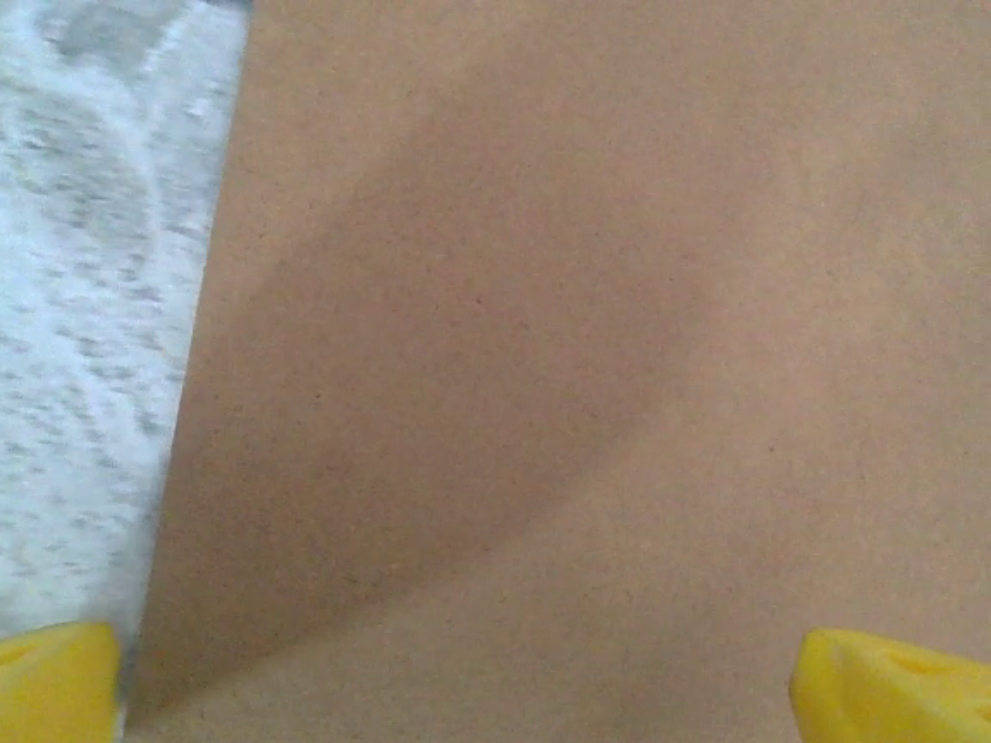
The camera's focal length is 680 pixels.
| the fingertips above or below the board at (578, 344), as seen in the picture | below |
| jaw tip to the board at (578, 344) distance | 58 millimeters |
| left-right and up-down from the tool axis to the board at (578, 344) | right by 21 millimeters / up by 31 millimeters |
